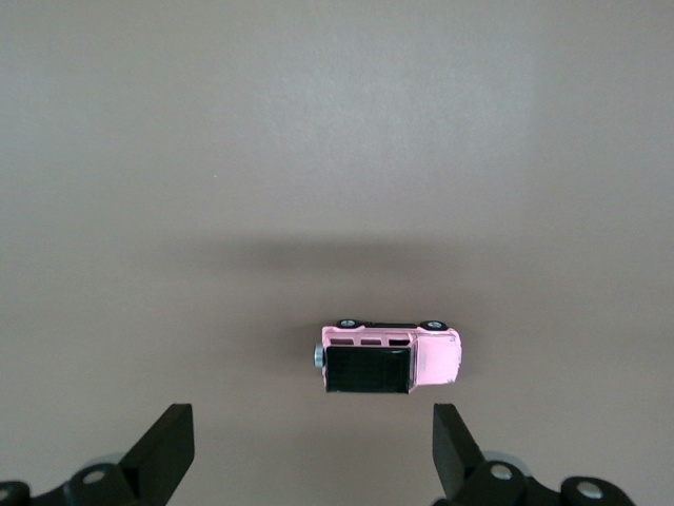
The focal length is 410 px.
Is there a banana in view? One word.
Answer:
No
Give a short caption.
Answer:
Toy vehicle between gripper jaws
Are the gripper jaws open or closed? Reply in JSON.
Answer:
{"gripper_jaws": "open"}
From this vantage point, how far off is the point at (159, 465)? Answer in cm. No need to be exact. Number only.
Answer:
12
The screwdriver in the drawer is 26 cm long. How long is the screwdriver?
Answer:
26 cm long
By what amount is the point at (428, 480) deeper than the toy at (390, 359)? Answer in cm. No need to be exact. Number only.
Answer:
7
